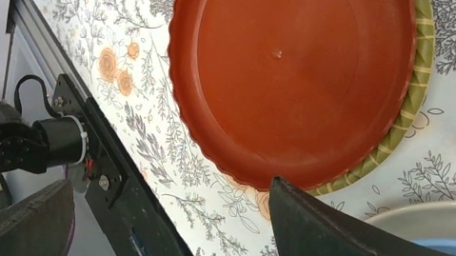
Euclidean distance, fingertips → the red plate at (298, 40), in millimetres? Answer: It measures 135 millimetres.
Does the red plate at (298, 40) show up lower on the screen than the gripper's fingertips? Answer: No.
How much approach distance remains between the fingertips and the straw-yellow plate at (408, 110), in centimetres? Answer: Roughly 4.6 centimetres ahead of the tips.
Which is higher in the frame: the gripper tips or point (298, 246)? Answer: In the frame, the gripper tips appear higher than point (298, 246).
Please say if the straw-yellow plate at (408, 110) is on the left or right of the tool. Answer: Right, judging by the image.
